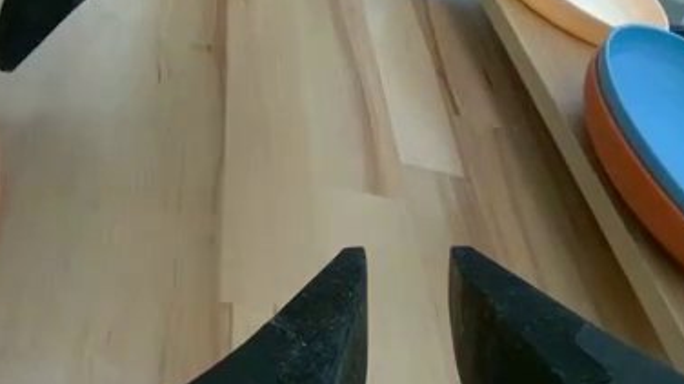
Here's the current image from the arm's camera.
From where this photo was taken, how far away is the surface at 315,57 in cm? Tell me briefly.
From the lens, the surface at 315,57 is about 33.8 centimetres away.

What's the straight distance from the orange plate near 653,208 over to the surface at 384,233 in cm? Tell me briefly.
distance from the orange plate near 653,208 to the surface at 384,233 is roughly 11.9 centimetres

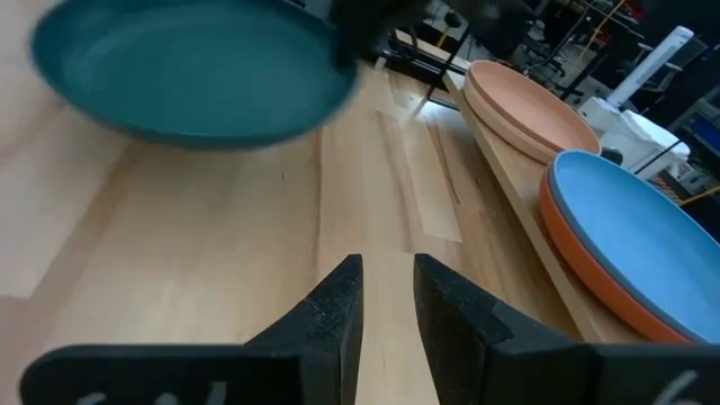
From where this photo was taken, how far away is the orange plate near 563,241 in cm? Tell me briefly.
From the lens, the orange plate near 563,241 is about 26.7 centimetres away.

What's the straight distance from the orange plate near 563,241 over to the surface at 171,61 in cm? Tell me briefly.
distance from the orange plate near 563,241 to the surface at 171,61 is roughly 30.7 centimetres

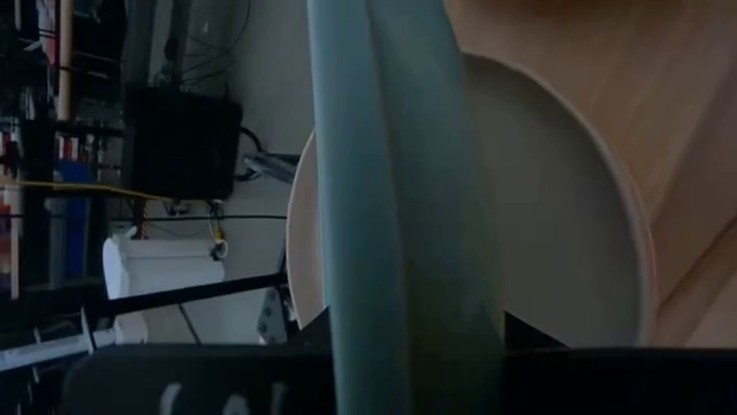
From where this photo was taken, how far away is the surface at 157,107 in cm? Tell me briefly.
From the lens, the surface at 157,107 is about 180.9 centimetres away.

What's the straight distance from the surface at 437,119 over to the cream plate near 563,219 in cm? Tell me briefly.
distance from the surface at 437,119 to the cream plate near 563,219 is roughly 8.3 centimetres

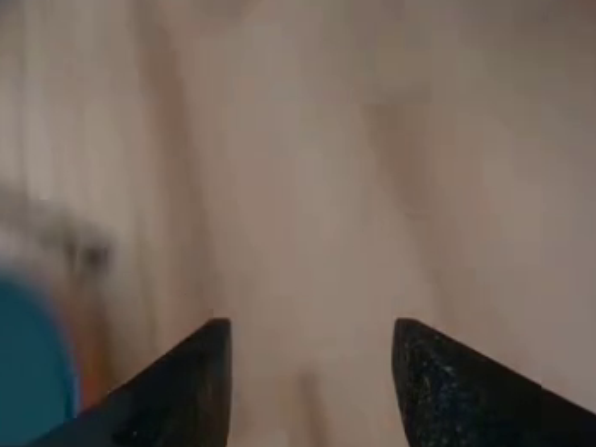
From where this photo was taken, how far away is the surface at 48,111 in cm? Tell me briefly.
From the lens, the surface at 48,111 is about 40.3 centimetres away.

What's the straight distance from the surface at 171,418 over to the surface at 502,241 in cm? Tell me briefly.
distance from the surface at 171,418 to the surface at 502,241 is roughly 23.5 centimetres

